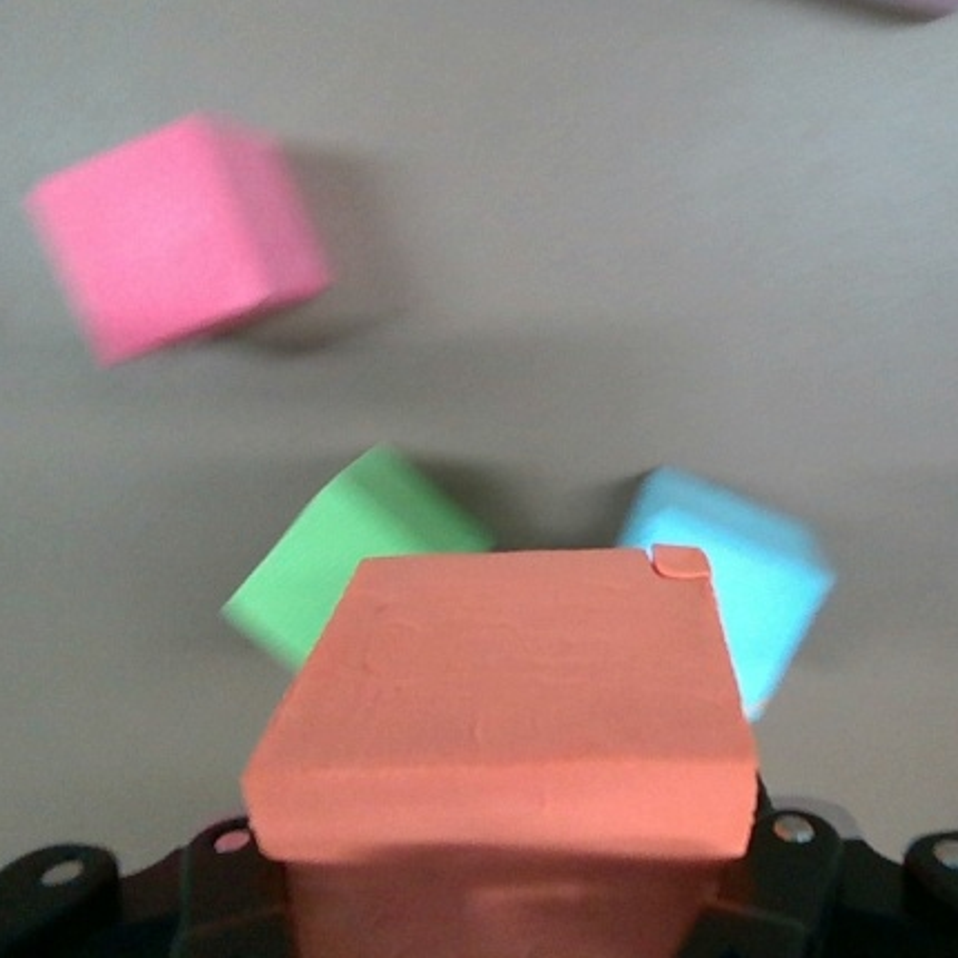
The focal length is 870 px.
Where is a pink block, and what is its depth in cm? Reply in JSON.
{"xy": [179, 235], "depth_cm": 27.1}
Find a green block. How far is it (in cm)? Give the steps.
Location: (377, 511)
Edges: (272, 652), (436, 488)
Apparent size = sqrt((436 - 272)^2 + (652 - 488)^2) = 232 px
True size ≈ 8.4 cm
Depth = focal length * true size / apparent size = 870 * 8.4 / 232 = 31.5 cm
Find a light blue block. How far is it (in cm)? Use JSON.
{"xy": [774, 578], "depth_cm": 27.9}
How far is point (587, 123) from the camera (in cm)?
31.3
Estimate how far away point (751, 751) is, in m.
0.10
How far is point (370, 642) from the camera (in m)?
0.13
